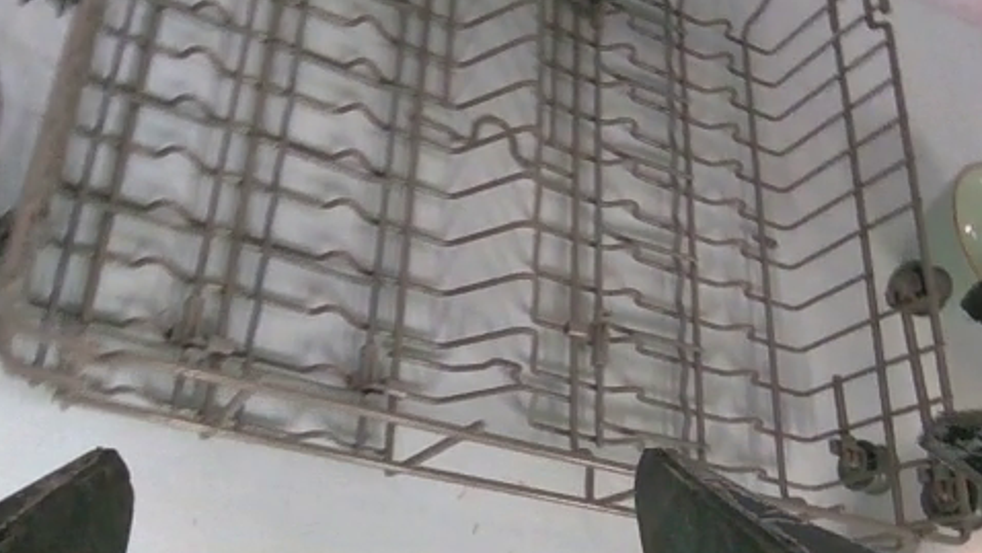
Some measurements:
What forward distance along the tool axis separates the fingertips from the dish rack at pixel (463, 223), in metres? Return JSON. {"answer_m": 0.275}
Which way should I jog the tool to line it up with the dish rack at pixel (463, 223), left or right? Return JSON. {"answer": "right"}
